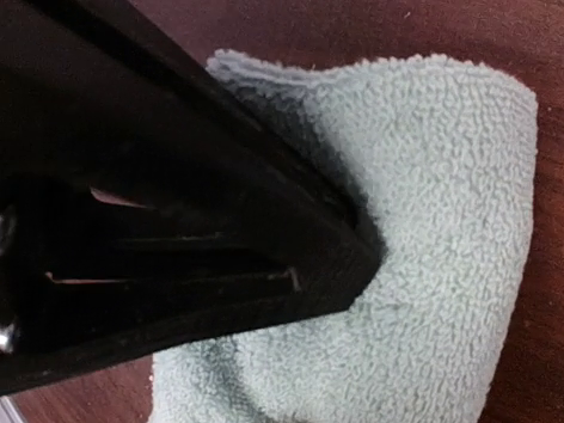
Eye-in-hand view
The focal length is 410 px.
depth from camera for point 410,294
No need to be exact. Answer: I'd estimate 8 centimetres.
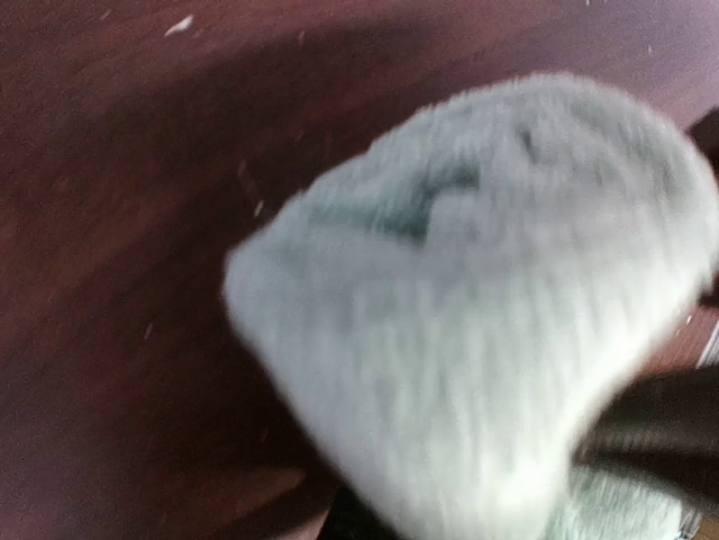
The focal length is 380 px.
depth from camera for point 218,521
No need to be exact. Answer: I'd estimate 8 centimetres.
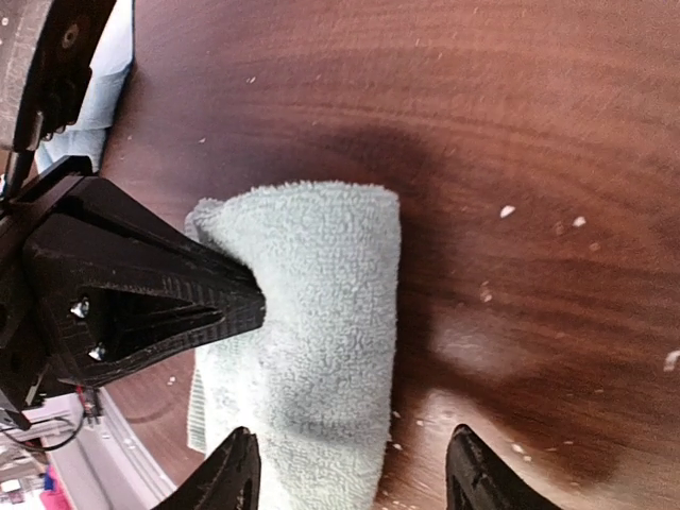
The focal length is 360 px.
depth from camera for point 470,367
No need to be exact. Answer: I'd estimate 11 centimetres.
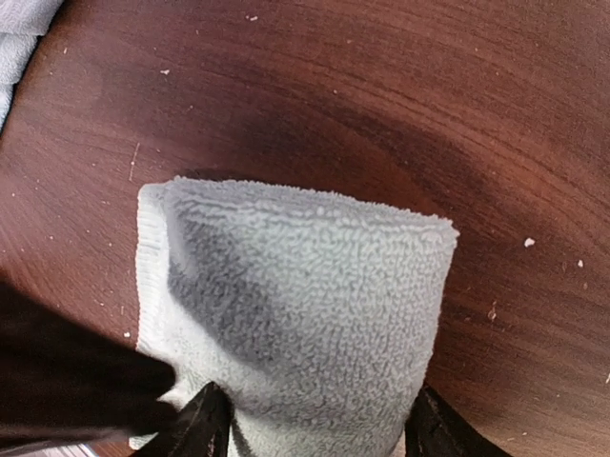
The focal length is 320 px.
depth from camera for point 59,219
No need to be exact. Answer: I'd estimate 16 centimetres.
